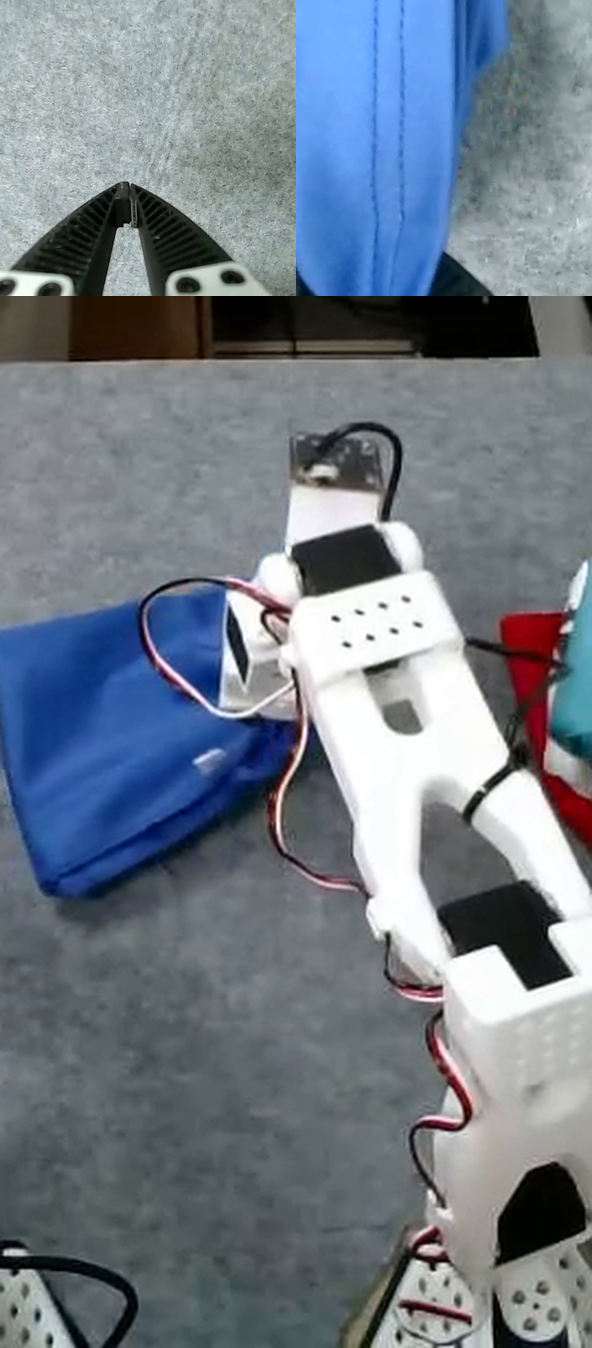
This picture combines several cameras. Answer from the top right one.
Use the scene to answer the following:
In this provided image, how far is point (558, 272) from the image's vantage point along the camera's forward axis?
18.0 cm

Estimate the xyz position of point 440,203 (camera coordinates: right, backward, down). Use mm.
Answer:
(-1, -108, 11)

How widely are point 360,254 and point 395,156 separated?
0.021 m

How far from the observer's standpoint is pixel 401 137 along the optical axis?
10.5cm

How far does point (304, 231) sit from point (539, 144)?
89 millimetres

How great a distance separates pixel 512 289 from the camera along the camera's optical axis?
0.599 ft

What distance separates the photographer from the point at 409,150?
106 millimetres

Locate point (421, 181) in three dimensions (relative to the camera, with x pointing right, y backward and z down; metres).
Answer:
(-0.005, -0.107, 0.007)

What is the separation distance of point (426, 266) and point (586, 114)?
0.084 meters

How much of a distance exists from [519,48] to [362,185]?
0.079 m

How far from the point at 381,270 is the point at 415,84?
0.125 ft

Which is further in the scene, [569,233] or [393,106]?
[569,233]

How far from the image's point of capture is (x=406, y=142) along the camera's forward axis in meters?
0.105

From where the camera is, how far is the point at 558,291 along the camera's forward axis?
0.182m

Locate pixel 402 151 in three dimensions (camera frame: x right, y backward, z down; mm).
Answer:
(-8, -106, 1)

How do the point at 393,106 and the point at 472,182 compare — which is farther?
the point at 472,182

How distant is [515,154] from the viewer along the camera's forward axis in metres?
0.171

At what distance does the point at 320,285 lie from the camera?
104mm

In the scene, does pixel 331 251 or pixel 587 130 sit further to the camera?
pixel 587 130

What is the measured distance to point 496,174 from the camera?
173mm
